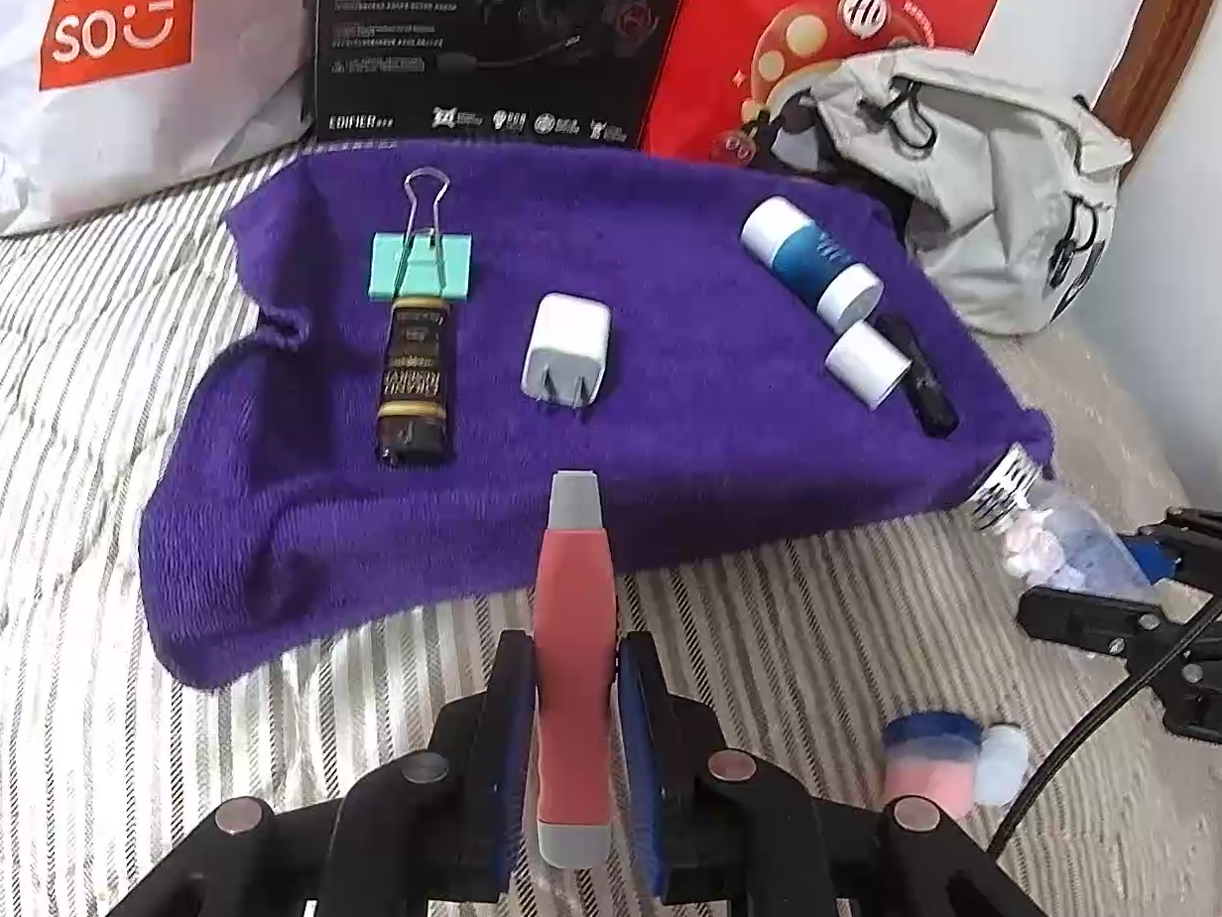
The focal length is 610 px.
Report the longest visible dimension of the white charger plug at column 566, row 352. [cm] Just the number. 4.1
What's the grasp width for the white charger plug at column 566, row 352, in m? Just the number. 0.027
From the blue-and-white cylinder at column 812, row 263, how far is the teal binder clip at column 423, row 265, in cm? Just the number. 18.7
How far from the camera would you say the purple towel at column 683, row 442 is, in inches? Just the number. 8.8
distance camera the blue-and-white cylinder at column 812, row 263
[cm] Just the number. 27.2
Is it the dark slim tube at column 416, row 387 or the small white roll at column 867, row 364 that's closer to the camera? dark slim tube
